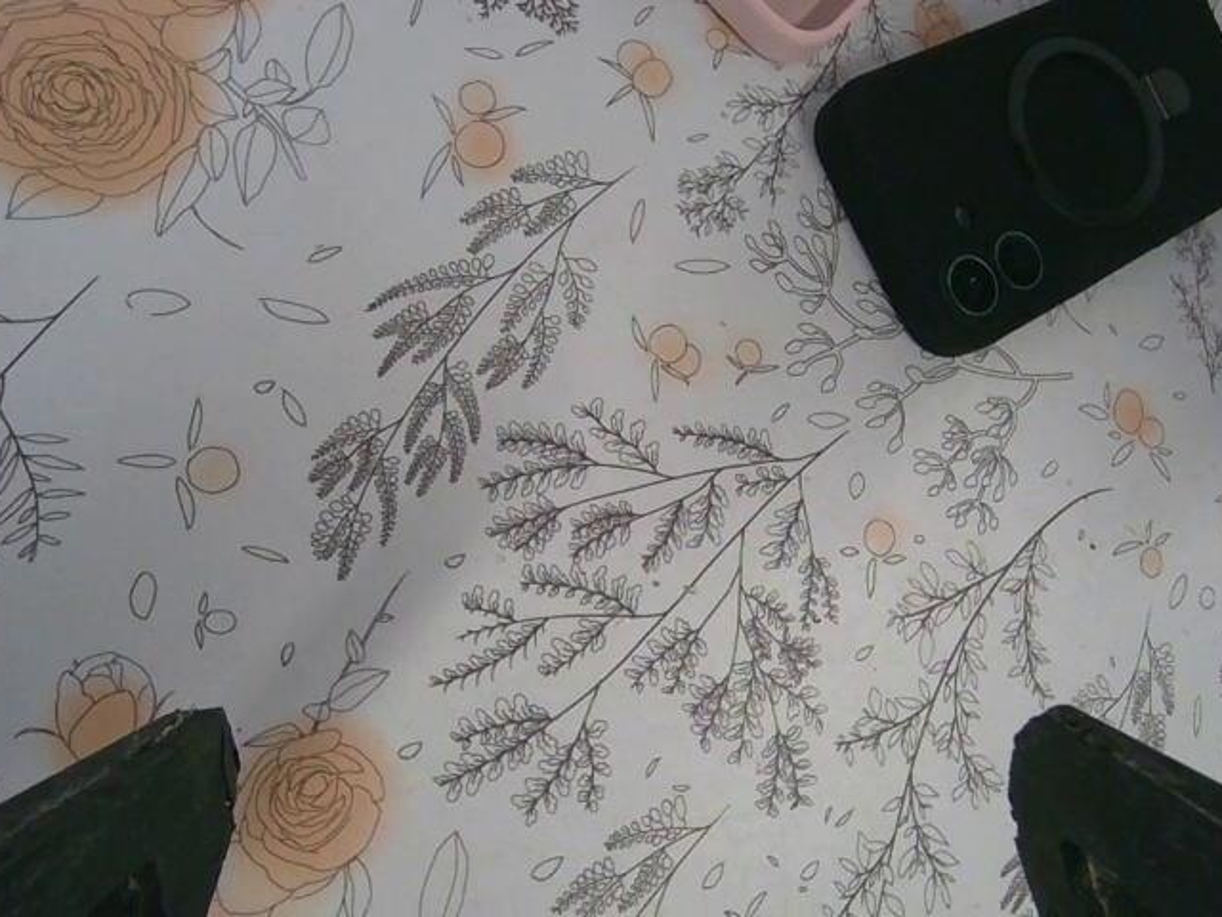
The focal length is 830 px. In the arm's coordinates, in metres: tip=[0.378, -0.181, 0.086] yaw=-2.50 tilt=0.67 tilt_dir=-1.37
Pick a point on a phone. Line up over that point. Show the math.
Phone: at (1049, 142)
Going straight down, the gripper lands at: (500, 686)
Error right in the picture ≈ 0.146 m
Error up in the picture ≈ 0.137 m
Picture right, in the arm's axes = (cos(yaw), sin(yaw)) = (cos(-2.50), sin(-2.50)) = (-0.801, -0.598)
Picture up, in the arm's axes = (-sin(yaw), cos(yaw)) = (0.598, -0.801)
Move = error right × picture right + error up × picture up = 0.146 × (-0.801, -0.598) + 0.137 × (0.598, -0.801) = (-0.035, -0.197) m
Goal = tip + move = (0.378, -0.181) + (-0.035, -0.197) = (0.343, -0.378) m
Distance to move = √((-0.035)² + (-0.197)²) = 0.200 m
Lined up before the move (within 0.02 m)? 0.200 ≥ 0.02, so no
